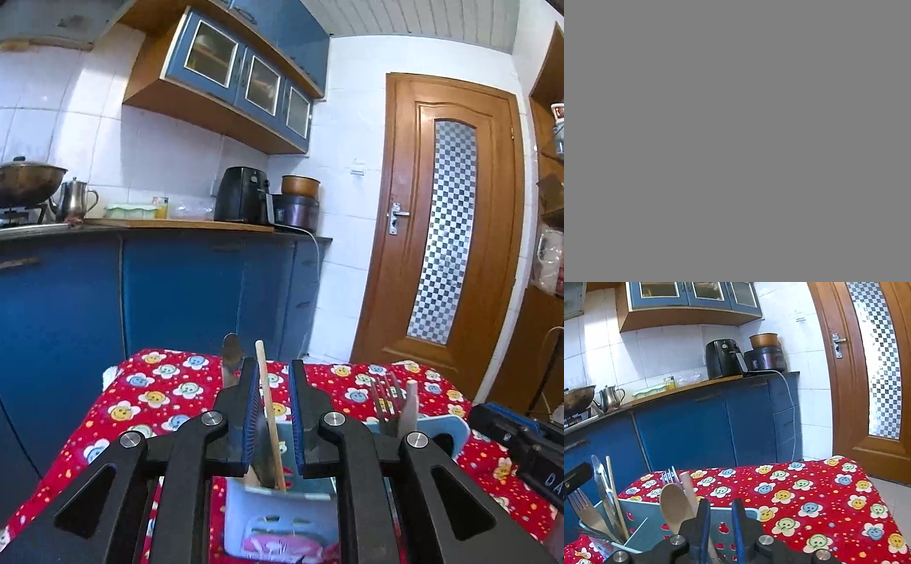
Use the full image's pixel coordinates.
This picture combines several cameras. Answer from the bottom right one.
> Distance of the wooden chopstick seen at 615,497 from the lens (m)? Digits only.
0.18
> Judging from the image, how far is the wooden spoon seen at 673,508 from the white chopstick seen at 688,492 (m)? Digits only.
0.02
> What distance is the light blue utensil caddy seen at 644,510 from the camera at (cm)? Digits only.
17
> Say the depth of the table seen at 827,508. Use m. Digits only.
0.25
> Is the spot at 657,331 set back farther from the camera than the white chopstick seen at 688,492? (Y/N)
Y.
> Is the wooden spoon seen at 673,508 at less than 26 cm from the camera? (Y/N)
Y.
